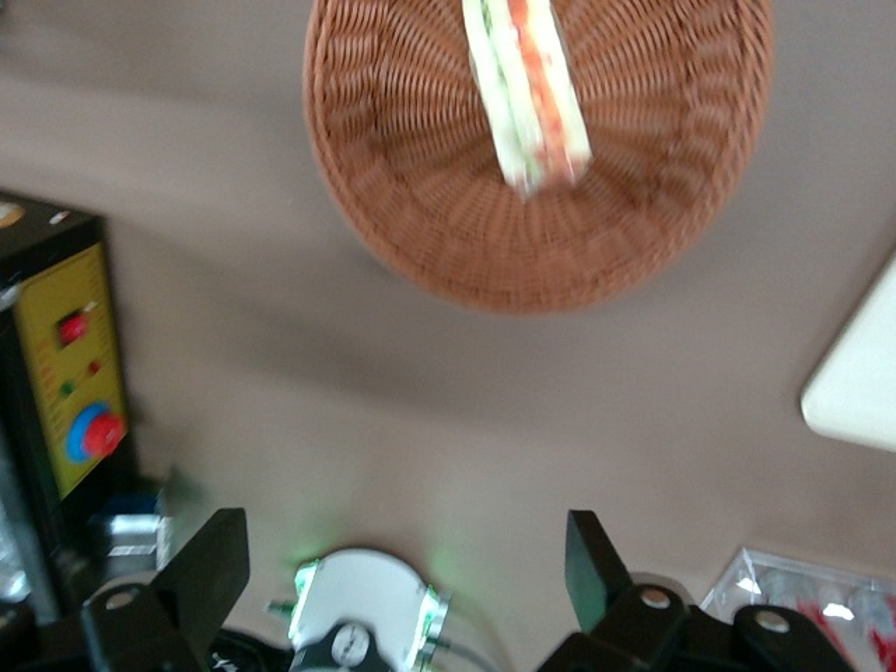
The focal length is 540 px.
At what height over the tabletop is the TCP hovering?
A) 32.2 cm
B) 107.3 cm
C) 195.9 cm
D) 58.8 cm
A
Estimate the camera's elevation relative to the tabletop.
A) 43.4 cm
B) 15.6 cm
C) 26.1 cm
A
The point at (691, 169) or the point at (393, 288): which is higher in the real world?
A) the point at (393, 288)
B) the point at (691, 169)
B
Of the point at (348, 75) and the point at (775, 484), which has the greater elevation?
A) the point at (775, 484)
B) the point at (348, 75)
B
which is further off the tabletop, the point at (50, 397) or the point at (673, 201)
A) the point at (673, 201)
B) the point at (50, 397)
B
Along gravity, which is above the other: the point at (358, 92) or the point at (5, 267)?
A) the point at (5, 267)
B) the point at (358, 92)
A
